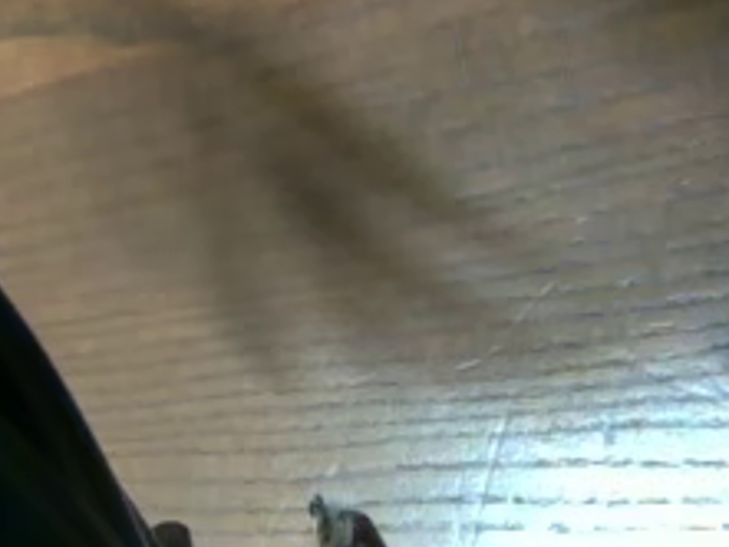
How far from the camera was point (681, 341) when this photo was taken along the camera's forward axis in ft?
0.55

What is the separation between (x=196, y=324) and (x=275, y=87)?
4.8 cm

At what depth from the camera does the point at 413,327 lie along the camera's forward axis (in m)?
0.18

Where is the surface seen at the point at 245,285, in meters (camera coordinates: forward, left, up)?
(0.197, 0.022, -0.002)

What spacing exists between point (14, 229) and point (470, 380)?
10.1cm

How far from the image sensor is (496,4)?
0.17m

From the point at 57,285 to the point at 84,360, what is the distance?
0.65 inches

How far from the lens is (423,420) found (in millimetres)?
186

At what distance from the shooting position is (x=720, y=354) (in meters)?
0.17

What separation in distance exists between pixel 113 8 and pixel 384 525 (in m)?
0.11

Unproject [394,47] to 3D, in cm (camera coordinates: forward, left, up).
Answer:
(17.7, -0.4, 3.7)

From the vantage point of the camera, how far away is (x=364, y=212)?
0.18 meters

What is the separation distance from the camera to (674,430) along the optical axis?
169 millimetres

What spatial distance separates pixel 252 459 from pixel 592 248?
7.6 centimetres

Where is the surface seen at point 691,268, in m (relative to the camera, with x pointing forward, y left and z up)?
(0.164, -0.047, 0.001)

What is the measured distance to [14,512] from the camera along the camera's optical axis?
0.286 feet

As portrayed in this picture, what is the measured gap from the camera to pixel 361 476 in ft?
0.63
